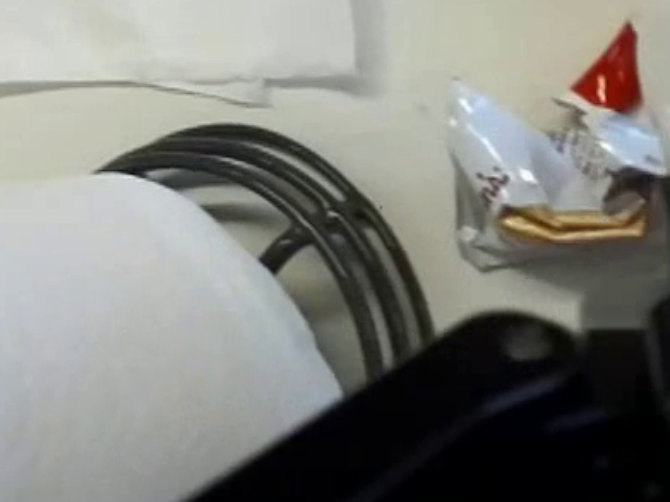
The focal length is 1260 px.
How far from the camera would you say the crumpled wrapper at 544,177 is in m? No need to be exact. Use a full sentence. The crumpled wrapper at 544,177 appears at a camera distance of 0.35 m.
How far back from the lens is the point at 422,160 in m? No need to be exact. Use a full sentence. Relative to the camera, the point at 422,160 sits at a depth of 0.41 m.
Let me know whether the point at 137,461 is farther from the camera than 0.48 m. No.
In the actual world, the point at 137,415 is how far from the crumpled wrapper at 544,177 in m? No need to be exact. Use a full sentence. The estimated distance from the crumpled wrapper at 544,177 to the point at 137,415 is 0.13 m.
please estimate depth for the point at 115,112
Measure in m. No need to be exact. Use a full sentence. From where the picture was taken, the point at 115,112 is about 0.47 m away.
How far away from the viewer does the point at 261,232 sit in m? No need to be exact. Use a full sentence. The distance from the camera to the point at 261,232 comes out to 0.44 m.
